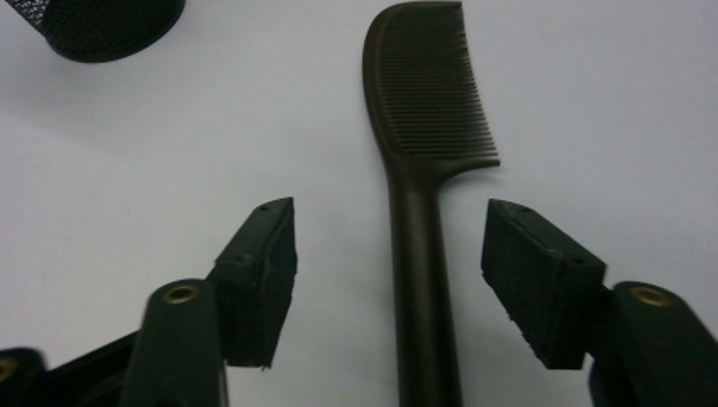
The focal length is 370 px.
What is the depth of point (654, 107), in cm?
15.6
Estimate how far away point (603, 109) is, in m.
0.158
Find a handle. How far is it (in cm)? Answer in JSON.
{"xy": [429, 387], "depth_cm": 11.0}
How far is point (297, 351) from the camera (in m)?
0.127
